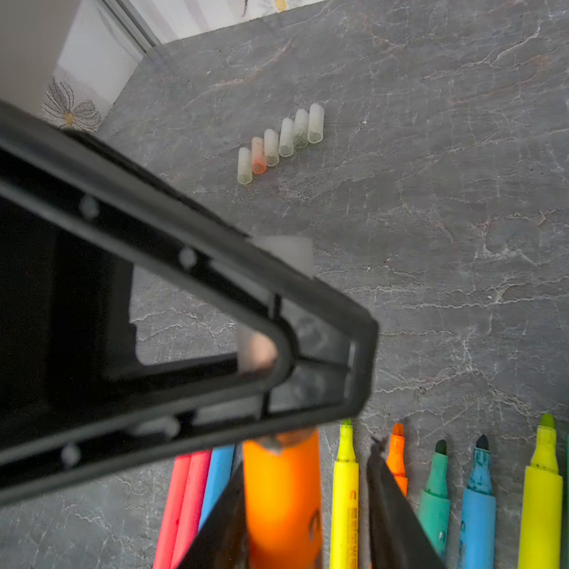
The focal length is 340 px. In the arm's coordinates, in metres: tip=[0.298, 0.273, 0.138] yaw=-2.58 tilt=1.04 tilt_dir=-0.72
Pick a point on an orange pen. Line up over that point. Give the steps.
Orange pen: at (281, 516)
Going straight down, the gripper lands at: (397, 481)
Gap right in the image: about 0.005 m, after correcting for the viewing angle (in raw pixels, the point is left of the landing spot)
Gap up in the image: about -0.008 m
Image right, in the arm's axes = (cos(yaw), sin(yaw)) = (cos(-2.58), sin(-2.58)) = (-0.846, -0.533)
Image up, in the arm's axes = (-sin(yaw), cos(yaw)) = (0.533, -0.846)
Move = gap right * image right + gap up * image up = 0.005 * (-0.846, -0.533) + (-0.008) * (0.533, -0.846) = (-0.008, 0.004) m
Target = tip + move = (0.298, 0.273) + (-0.008, 0.004) = (0.290, 0.277) m
Length of the move = sqrt((-0.008)^2 + 0.004^2) = 0.009 m
Lined up already (within 0.02 m)? 0.009 < 0.02, so yes
